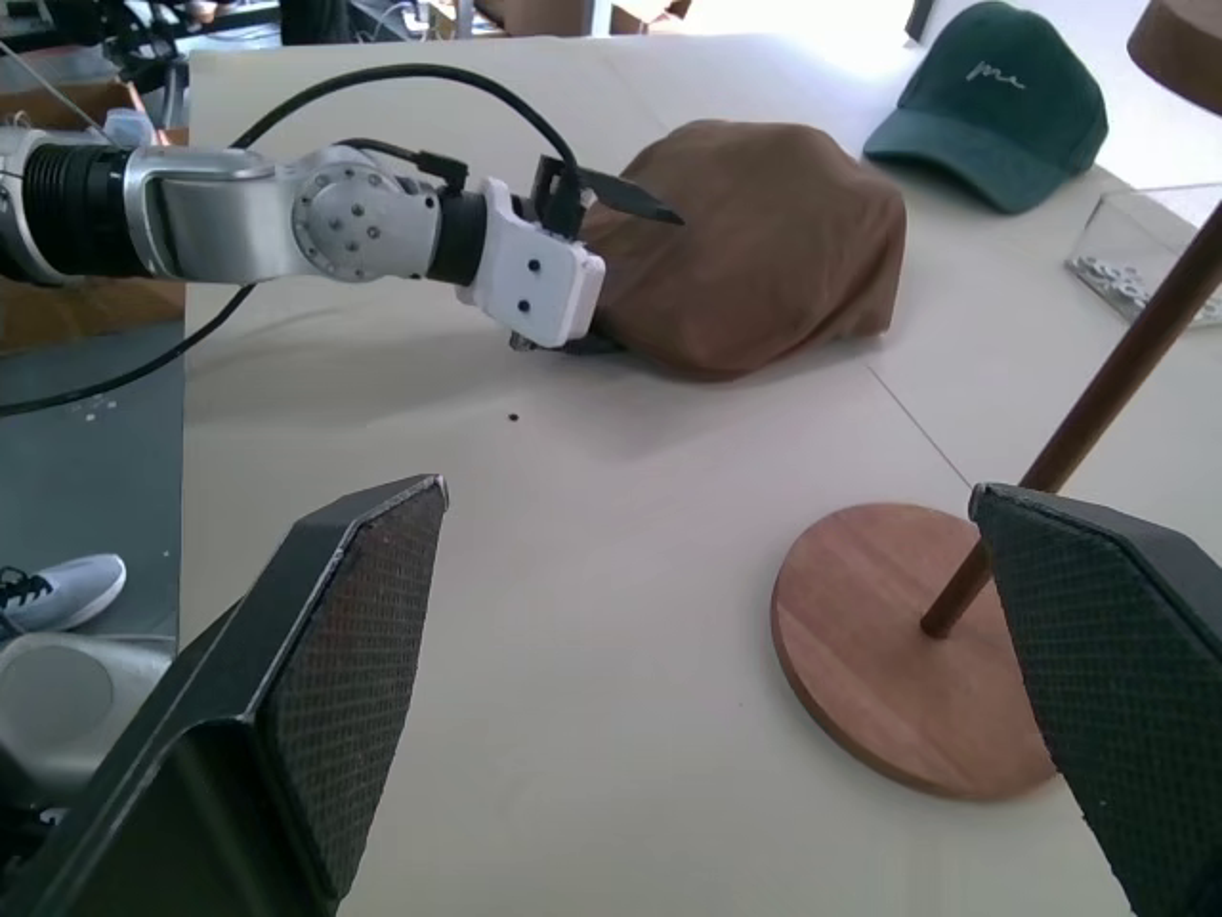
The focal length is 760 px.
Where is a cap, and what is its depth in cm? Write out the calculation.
Position in the image: (1003, 109)
Edges: (923, 65), (1081, 173)
Apparent size = √((1081 − 923)² + (173 − 65)²) = 191 px
Physical size ≈ 17.6 cm
Depth = focal length × physical size / apparent size = 760 × 17.6 / 191 = 70.0 cm
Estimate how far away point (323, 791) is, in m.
0.065
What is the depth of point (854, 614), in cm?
33.5
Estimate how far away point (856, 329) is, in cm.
48.9
